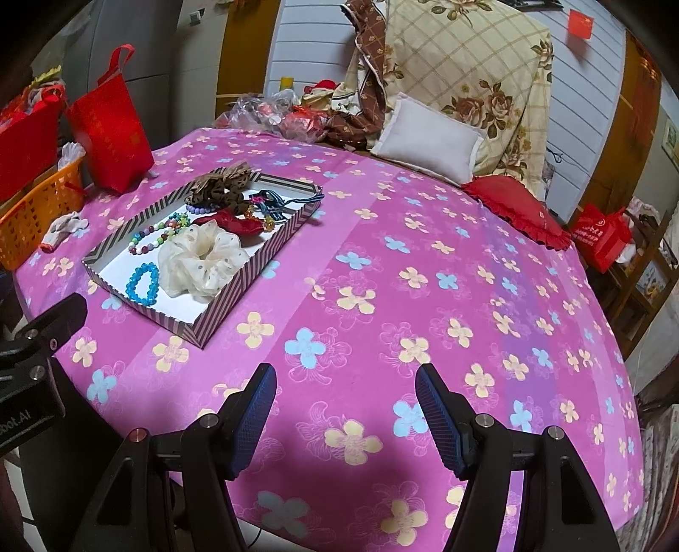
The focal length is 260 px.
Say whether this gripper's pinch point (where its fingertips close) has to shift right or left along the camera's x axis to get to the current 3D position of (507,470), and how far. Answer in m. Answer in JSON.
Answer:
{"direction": "right", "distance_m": 0.042}

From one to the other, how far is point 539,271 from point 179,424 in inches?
26.48

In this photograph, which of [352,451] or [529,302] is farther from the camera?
[529,302]

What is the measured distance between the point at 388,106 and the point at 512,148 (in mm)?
554

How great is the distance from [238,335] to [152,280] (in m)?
0.133

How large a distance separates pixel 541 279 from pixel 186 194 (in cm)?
71.6

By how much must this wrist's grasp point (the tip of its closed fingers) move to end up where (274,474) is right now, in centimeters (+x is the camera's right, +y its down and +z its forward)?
(-5.0, 9.0, 2.8)

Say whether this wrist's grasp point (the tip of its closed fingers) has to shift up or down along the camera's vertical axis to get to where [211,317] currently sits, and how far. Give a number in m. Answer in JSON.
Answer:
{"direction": "up", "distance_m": 0.022}

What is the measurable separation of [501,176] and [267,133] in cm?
87.6

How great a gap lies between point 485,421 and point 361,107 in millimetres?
1132

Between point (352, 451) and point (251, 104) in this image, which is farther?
point (251, 104)

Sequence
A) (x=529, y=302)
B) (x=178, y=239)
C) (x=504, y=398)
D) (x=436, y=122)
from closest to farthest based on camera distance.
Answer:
(x=504, y=398), (x=178, y=239), (x=529, y=302), (x=436, y=122)

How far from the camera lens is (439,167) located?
2.755 ft

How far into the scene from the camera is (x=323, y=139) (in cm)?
89.8

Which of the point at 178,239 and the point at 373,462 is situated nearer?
the point at 373,462

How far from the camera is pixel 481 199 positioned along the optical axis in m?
0.673

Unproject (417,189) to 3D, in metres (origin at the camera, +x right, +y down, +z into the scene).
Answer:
(0.197, -0.289, 0.611)

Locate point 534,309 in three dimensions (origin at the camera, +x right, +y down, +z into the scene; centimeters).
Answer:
(33.0, 1.3, 36.0)

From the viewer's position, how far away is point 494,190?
0.692 meters

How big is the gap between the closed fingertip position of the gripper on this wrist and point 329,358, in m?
0.110

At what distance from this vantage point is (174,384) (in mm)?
185

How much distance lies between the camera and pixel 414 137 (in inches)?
33.20

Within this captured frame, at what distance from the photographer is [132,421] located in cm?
15.0

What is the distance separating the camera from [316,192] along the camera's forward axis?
417 millimetres

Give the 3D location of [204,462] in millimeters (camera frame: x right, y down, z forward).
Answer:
(-36, 42, 53)

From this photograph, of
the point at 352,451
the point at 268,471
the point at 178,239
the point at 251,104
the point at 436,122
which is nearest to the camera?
the point at 268,471

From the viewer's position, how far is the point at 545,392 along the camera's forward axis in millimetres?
246
